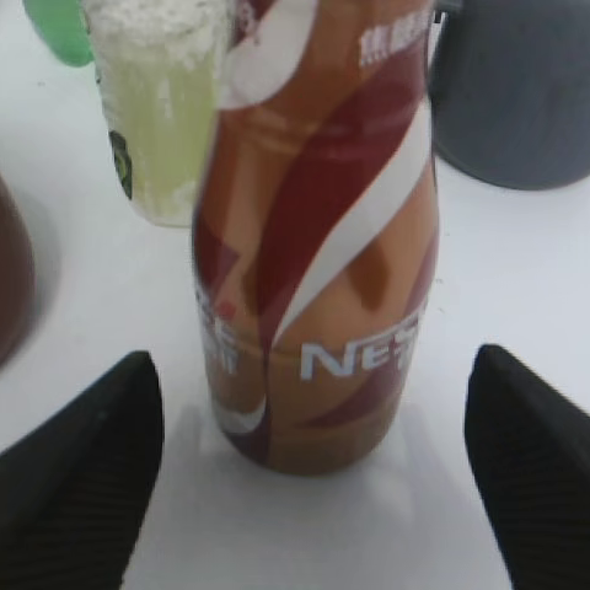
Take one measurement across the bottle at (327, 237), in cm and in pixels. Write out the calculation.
Real size: about 5.1 cm
Opposite edges: (192, 237), (436, 237)
Apparent size = 436 - 192 = 244 px
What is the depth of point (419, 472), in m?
0.17
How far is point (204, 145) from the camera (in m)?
0.21
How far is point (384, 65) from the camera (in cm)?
9.3
